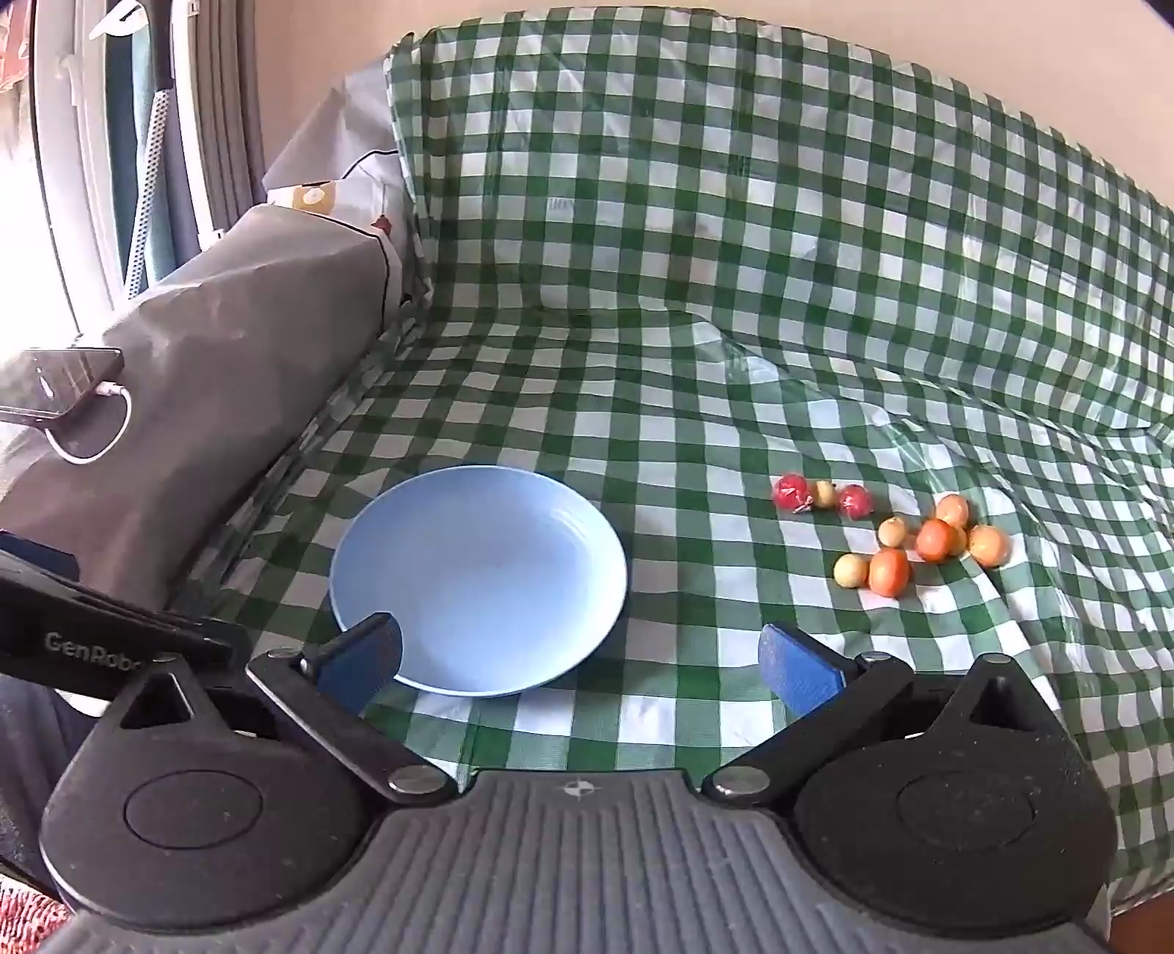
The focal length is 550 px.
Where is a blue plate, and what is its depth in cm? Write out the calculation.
Pixel: (499, 571)
Endpoints: (329, 580), (626, 580)
Apparent size = 626 − 329 = 297 px
Physical size ≈ 19.6 cm
Distance from the camera = focal length × physical size ÷ apparent size = 550 × 19.6 ÷ 297 = 36.3 cm
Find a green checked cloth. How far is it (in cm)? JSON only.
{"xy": [715, 256], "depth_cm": 61.5}
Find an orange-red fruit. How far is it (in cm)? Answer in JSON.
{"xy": [890, 564], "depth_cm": 36.8}
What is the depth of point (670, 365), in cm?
59.4
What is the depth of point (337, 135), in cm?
60.1
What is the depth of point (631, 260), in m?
0.63
